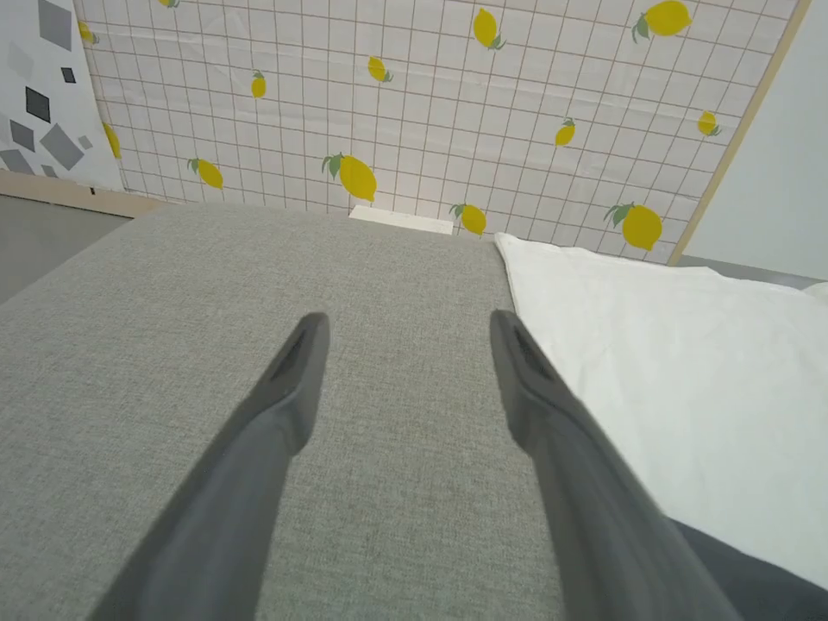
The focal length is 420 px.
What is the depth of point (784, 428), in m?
0.233
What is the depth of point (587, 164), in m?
0.810
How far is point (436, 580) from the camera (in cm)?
16.4
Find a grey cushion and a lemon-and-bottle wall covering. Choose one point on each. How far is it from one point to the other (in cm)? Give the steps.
Grey cushion: pixel (24, 447), depth ≈ 19.7 cm
Lemon-and-bottle wall covering: pixel (530, 119), depth ≈ 78.5 cm
Difference across the image ≈ 59.2 cm
Depth difference = 78.5 - 19.7 = 58.8 cm
Distance = √(difference across the image² + depth difference²) = √(59.2² + 58.8²) = 83.4 cm
